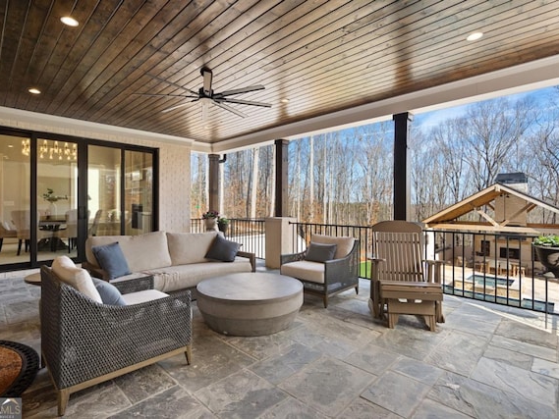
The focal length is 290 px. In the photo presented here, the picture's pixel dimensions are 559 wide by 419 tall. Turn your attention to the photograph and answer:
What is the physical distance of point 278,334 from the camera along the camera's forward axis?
2955 mm

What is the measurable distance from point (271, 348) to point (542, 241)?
3.11 metres

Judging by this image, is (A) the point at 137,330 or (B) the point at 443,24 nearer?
(A) the point at 137,330

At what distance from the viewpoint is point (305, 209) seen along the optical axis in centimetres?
1182

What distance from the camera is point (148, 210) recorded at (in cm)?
730

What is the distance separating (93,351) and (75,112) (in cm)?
532

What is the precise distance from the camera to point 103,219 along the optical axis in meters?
6.53

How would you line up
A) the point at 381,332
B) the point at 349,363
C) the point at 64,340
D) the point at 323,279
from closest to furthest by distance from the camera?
the point at 64,340
the point at 349,363
the point at 381,332
the point at 323,279

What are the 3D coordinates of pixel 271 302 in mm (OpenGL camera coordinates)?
(-77, -886, -2798)

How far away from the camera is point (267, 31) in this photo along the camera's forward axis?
9.54 ft

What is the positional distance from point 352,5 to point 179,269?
11.5ft

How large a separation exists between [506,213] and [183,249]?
6.94 meters

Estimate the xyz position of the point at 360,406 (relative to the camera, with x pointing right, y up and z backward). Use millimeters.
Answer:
(505, -1244, -1869)

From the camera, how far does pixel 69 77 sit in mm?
3929

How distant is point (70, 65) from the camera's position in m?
3.59

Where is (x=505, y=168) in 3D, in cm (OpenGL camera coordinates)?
(662, 121, -881)

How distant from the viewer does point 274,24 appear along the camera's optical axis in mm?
2777

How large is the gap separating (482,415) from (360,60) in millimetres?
3483

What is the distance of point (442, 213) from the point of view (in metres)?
6.73

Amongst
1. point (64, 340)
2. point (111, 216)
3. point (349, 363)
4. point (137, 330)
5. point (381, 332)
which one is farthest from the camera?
point (111, 216)

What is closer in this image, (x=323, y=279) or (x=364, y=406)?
(x=364, y=406)

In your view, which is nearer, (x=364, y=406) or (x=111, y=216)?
(x=364, y=406)

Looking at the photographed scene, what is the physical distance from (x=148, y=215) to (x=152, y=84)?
389 centimetres
